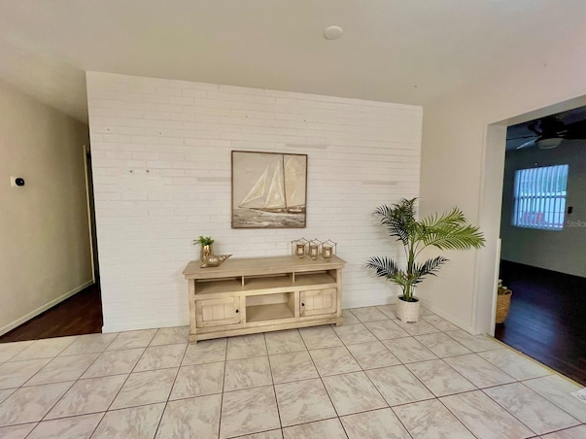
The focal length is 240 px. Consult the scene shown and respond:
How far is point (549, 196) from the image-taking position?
5.03 m

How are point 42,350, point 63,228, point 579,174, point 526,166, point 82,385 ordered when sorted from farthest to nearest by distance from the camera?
point 526,166 → point 579,174 → point 63,228 → point 42,350 → point 82,385

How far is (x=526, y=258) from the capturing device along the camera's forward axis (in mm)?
5533

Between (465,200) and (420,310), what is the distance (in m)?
1.52

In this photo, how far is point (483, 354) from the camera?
225cm

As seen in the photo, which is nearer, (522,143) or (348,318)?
(348,318)

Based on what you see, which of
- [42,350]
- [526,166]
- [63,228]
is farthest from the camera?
[526,166]

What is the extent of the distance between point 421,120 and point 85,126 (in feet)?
17.0

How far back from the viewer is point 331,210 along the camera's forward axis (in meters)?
3.16

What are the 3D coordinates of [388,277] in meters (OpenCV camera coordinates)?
(1.19, 0.73, 3.05)

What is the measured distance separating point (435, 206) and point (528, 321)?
66.9 inches

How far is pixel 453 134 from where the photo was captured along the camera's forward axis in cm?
287

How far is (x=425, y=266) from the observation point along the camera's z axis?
115 inches

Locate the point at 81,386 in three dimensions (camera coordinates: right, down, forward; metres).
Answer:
(-1.62, 1.28, 1.85)

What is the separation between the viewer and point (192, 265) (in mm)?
2571

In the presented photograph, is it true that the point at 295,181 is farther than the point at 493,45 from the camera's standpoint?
Yes

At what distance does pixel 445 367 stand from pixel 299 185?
2282mm

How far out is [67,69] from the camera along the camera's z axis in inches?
95.1

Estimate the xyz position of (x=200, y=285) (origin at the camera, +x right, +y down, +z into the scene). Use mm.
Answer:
(-990, 706, 2612)

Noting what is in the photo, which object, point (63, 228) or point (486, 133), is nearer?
point (486, 133)

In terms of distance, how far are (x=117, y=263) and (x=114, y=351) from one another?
2.83ft

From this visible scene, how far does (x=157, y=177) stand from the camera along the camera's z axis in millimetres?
2658

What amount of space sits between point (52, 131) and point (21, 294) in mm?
2131
